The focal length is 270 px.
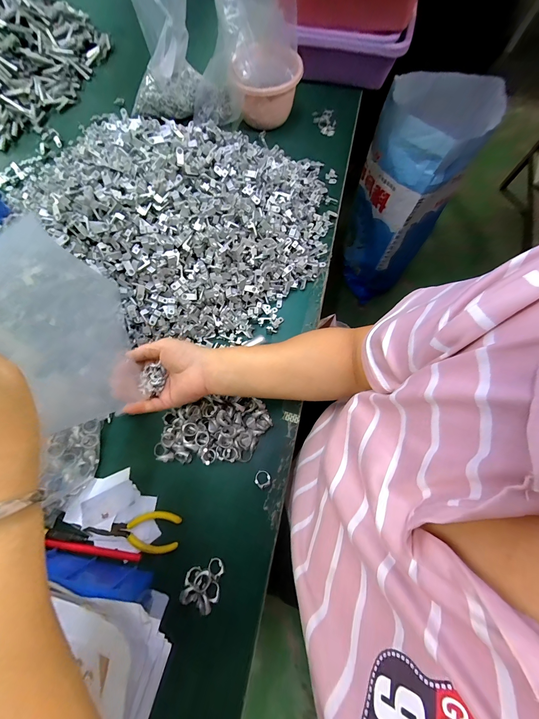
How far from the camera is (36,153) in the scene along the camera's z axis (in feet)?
1.841

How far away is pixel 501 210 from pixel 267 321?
4.296 ft

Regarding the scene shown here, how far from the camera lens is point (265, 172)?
0.452 m

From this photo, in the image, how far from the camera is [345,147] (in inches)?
23.12

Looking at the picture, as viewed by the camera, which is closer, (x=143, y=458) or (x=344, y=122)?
(x=143, y=458)

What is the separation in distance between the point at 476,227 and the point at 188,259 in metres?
1.286

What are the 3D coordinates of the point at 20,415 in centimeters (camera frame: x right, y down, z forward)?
(-11.3, 2.5, 12.0)

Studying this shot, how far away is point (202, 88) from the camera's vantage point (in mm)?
582

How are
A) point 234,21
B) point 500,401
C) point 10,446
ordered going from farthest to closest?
point 234,21
point 500,401
point 10,446

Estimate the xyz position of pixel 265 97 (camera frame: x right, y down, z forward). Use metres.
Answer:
(-0.007, -0.501, 0.509)

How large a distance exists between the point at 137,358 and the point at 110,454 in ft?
0.540

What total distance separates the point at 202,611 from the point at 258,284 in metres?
0.446

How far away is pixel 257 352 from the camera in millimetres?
331

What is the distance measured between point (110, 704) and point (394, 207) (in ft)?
3.617

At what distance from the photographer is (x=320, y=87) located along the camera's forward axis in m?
0.575

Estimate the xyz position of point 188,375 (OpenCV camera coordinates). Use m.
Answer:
(-0.097, 0.020, 0.319)

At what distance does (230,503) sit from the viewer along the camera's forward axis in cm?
37.0

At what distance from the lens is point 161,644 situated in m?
0.251

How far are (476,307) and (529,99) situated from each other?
149.6 cm

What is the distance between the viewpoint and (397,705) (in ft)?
0.430

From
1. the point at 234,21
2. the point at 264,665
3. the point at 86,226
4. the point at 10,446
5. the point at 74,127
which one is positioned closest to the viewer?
the point at 10,446

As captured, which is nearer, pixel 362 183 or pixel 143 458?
pixel 143 458

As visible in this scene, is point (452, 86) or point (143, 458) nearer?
point (143, 458)
